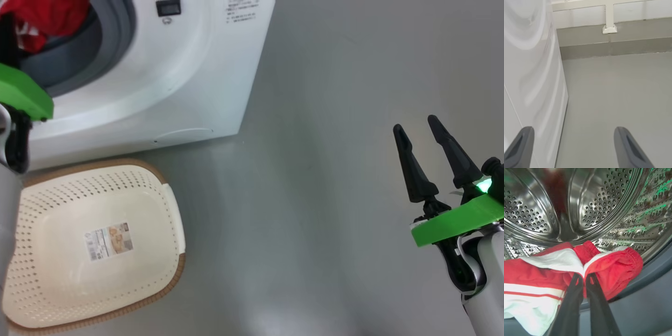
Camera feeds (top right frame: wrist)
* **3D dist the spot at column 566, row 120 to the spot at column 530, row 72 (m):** 0.309
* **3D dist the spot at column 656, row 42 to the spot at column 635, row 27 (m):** 0.155
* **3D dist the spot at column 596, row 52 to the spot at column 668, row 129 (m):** 0.486
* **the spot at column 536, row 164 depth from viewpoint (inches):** 14.6
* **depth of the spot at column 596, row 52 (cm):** 94.0
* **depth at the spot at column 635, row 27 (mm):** 1014
